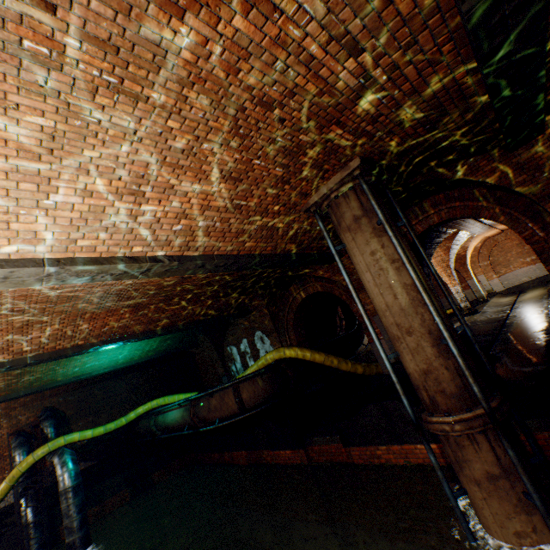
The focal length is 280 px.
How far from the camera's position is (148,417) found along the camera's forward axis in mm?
13258

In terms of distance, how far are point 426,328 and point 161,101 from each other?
4.61 metres

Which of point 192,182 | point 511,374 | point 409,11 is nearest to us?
point 409,11

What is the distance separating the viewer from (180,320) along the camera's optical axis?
30.6 feet

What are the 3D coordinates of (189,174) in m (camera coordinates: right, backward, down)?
(-1.10, -3.54, -1.29)

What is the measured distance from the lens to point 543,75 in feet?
11.8

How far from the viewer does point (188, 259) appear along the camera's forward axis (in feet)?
16.0

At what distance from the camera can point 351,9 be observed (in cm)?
224

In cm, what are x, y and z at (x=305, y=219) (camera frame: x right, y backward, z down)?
(66, -596, -120)

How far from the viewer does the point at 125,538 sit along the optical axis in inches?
466

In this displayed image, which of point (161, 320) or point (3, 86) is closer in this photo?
point (3, 86)

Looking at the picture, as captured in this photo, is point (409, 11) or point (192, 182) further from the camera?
point (192, 182)

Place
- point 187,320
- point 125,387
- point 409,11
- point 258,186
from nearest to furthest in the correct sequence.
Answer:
point 409,11 < point 258,186 < point 187,320 < point 125,387

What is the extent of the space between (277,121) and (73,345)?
7724 millimetres

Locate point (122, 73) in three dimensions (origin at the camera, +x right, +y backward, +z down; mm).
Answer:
(-1240, -2236, -1639)

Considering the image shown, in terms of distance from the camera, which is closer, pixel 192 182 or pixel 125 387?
pixel 192 182

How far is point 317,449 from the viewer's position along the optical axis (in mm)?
8742

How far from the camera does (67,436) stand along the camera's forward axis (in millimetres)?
11273

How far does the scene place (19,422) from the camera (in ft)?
42.4

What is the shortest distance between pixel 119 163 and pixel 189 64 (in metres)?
1.30

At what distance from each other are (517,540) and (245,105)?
6.47 metres

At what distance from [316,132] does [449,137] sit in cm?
272

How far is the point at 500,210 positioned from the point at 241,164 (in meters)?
6.77
